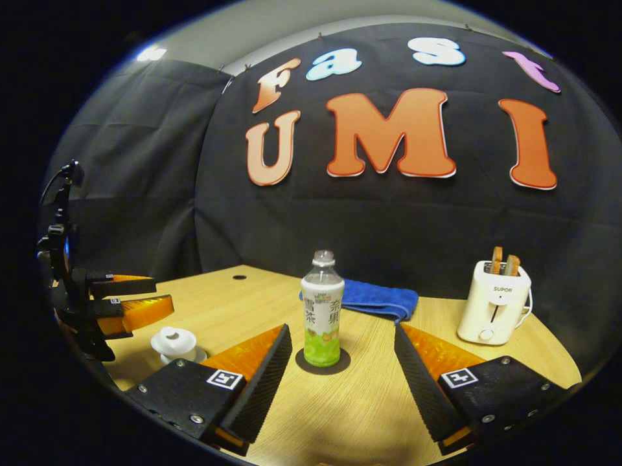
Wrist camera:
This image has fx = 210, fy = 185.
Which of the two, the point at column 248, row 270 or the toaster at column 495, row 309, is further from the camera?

The point at column 248, row 270

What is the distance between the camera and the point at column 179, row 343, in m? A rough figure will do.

0.23 meters

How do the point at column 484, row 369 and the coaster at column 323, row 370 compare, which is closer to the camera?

The point at column 484, row 369

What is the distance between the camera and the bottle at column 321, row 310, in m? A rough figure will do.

0.25 meters

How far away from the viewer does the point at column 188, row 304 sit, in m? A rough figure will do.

0.46 meters

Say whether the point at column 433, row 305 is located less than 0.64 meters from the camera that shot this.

Yes

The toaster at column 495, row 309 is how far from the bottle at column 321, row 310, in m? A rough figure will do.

0.31 meters

